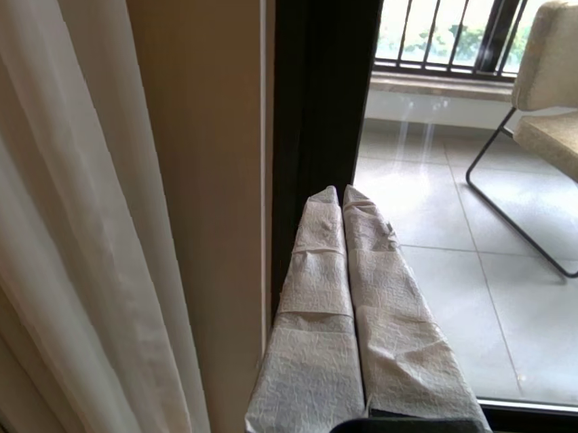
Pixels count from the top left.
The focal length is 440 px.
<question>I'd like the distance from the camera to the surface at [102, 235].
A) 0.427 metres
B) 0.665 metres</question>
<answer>A</answer>
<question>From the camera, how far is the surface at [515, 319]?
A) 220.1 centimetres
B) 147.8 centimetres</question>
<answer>B</answer>
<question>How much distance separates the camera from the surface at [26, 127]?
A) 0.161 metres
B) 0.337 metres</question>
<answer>B</answer>
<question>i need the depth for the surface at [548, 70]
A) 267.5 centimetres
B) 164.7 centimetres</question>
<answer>B</answer>
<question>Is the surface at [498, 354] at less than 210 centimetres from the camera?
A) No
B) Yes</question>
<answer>B</answer>
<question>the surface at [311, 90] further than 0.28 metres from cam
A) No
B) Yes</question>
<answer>B</answer>
